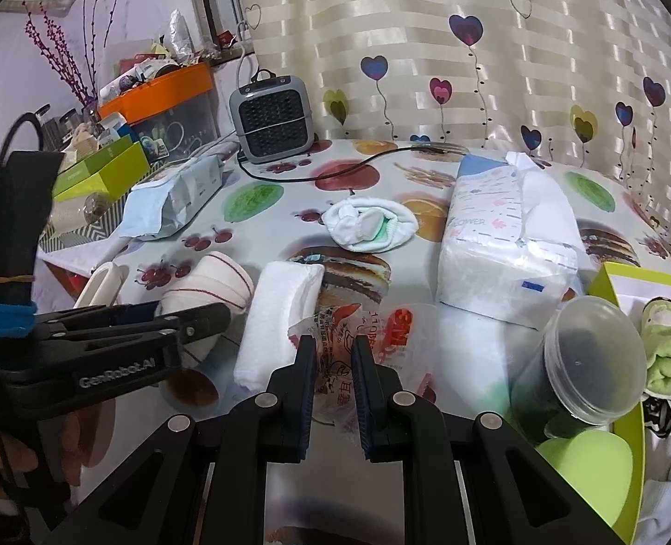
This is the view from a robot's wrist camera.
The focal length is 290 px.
From where the picture was taken, the folded white cloth at pixel (281, 319) is about 18 cm away.
The folded white cloth at pixel (281, 319) and the point at (336, 114) are 45 cm apart.
The camera sees the diaper pack at pixel (504, 259) at a depth of 14 cm.
Along the camera's viewing axis, the point at (539, 78) is 31 cm out.
Measured from the camera, the rolled diaper at pixel (370, 224) is 21 cm away.
